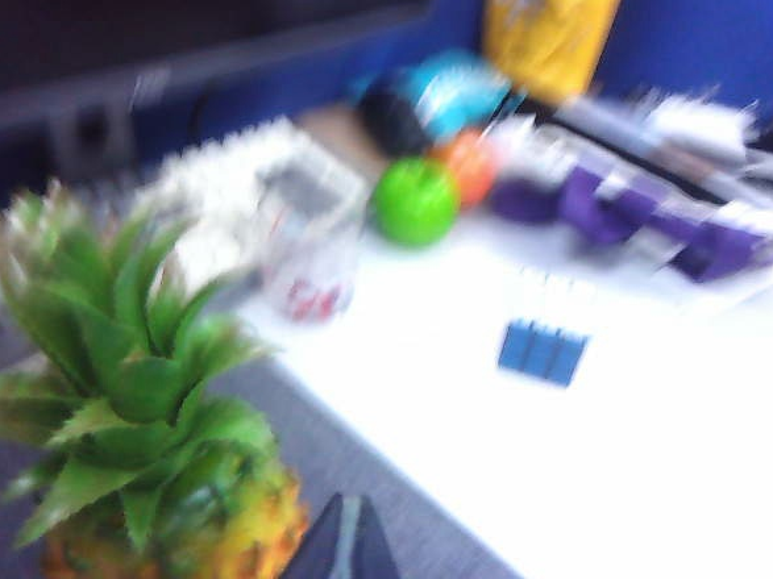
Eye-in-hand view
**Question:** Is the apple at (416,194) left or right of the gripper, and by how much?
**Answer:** Approximately 1.2 centimetres right.

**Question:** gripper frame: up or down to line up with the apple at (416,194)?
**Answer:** The gripper should go down.

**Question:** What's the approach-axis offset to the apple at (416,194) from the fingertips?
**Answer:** Roughly 41.9 centimetres ahead of the tips.

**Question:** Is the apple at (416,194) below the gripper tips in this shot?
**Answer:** No.

